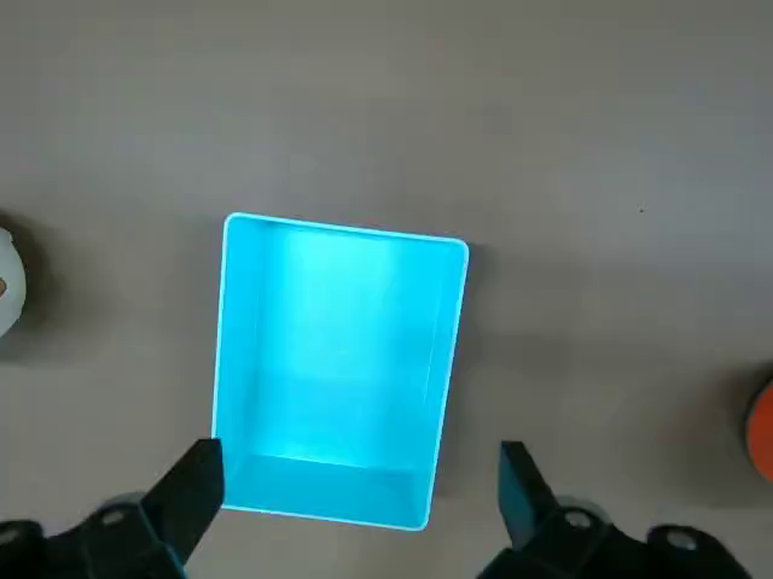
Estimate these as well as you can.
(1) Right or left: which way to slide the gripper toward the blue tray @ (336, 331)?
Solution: left
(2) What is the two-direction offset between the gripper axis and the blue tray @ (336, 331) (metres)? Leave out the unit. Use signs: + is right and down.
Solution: -0.062, 0.045
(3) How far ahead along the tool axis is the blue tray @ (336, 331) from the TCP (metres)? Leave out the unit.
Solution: 0.414
